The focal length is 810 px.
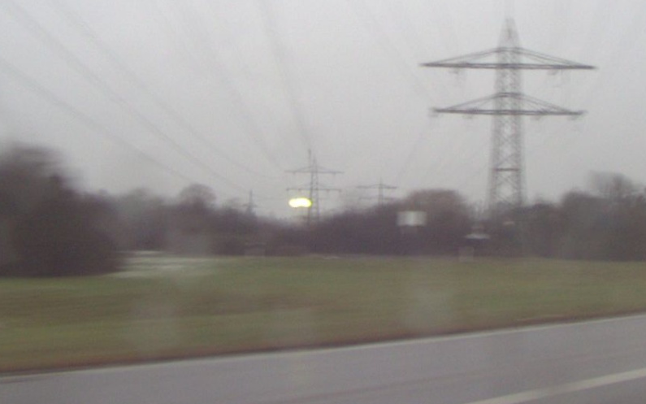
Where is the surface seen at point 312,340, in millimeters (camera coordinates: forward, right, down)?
(12637, -171, 2100)

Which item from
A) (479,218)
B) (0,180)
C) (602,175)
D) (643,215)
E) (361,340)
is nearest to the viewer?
(361,340)

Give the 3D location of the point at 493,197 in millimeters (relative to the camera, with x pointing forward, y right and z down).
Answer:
(72280, 15303, -310)

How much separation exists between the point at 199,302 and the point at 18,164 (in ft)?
39.0

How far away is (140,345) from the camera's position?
12.3 m

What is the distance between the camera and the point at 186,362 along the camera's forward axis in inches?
415

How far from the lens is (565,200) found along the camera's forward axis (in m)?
73.4

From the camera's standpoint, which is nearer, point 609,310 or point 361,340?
point 361,340

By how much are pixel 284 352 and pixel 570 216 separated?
65.0m

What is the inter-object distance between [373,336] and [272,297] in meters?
20.5

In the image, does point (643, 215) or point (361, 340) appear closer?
point (361, 340)

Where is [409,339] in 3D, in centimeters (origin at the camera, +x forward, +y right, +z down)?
(1292, 140, 214)

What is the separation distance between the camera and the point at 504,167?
240ft

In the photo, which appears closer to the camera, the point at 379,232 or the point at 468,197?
the point at 379,232

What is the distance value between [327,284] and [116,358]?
27.0m

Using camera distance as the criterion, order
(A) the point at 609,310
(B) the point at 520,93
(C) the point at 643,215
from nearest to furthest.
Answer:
(A) the point at 609,310 < (B) the point at 520,93 < (C) the point at 643,215

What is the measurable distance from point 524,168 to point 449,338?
60191 millimetres

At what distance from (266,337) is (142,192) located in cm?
5804

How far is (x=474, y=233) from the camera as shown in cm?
6621

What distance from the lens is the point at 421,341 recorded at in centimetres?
1244

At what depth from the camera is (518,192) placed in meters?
73.1

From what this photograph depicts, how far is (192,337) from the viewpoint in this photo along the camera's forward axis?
43.1ft

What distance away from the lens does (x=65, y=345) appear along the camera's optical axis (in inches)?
474
